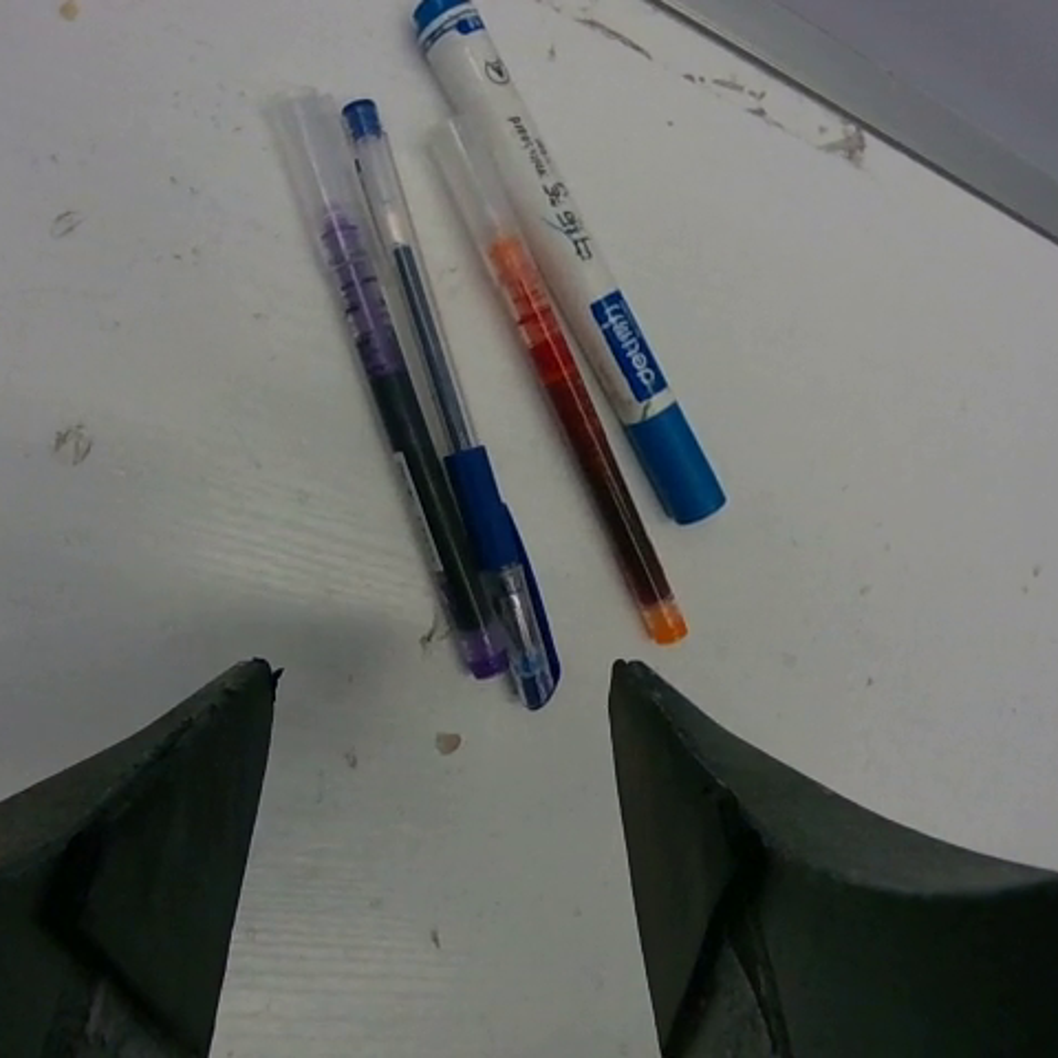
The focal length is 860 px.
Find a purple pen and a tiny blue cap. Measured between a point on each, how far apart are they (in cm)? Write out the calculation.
Purple pen: at (307, 126), depth ≈ 19.7 cm
Tiny blue cap: at (362, 115), depth ≈ 19.6 cm
Offset across the image ≈ 1.3 cm
Depth offset = 19.7 - 19.6 = 0.1 cm
Straight-line distance = sqrt(offset across the image^2 + depth offset^2) = sqrt(1.3^2 + 0.1^2) = 1.3 cm
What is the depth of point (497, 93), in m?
0.201
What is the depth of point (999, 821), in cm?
28.7
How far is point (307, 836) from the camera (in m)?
0.195
